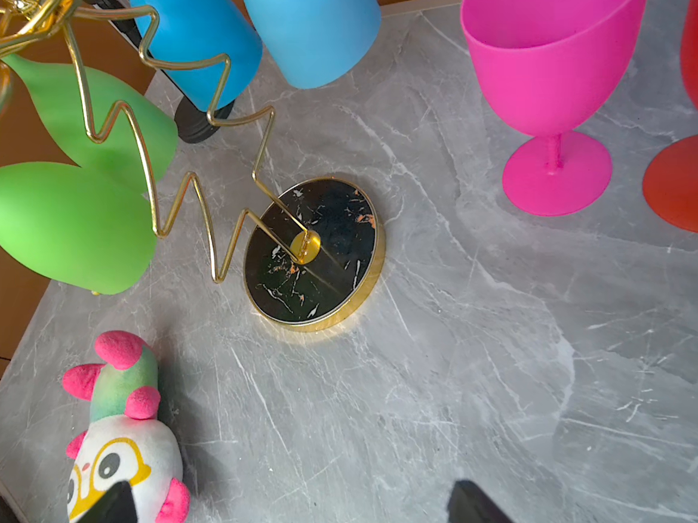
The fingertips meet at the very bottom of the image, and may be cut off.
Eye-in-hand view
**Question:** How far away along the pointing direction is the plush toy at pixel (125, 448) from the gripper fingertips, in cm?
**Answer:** 19.9

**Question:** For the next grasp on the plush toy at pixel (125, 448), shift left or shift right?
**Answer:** left

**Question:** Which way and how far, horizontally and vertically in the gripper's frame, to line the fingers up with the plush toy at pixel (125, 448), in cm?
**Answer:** 14.9 to the left, 21.2 down

